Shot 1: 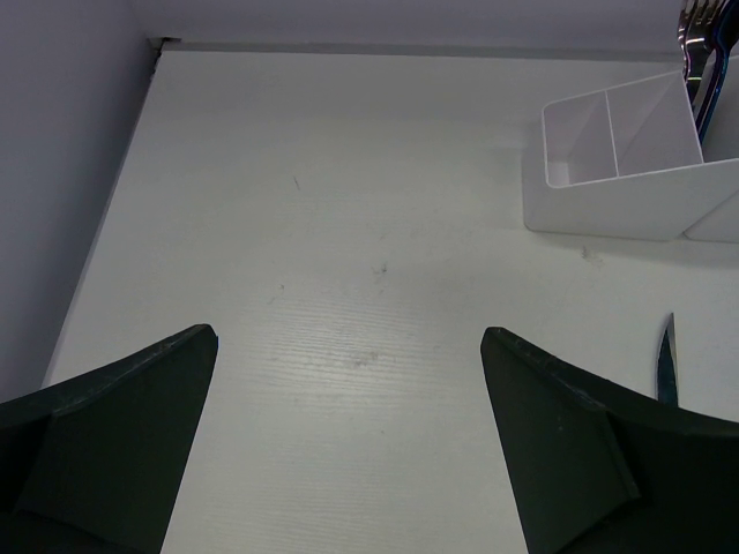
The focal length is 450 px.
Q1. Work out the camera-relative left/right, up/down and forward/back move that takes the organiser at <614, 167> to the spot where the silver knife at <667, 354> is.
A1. right: 55mm, down: 154mm, forward: 18mm

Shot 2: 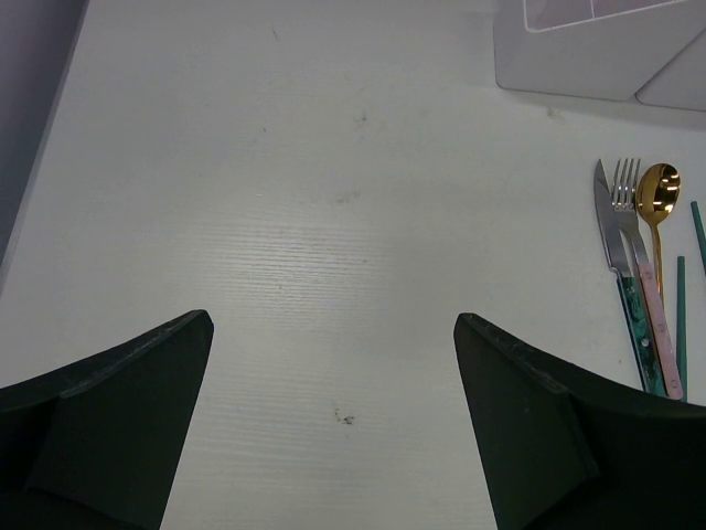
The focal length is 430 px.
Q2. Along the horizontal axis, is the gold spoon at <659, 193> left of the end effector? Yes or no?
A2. no

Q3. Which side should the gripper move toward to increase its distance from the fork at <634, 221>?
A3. left

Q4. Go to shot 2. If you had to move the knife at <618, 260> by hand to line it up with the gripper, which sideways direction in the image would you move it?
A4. left

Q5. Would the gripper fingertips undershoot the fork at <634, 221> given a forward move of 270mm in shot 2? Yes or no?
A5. no

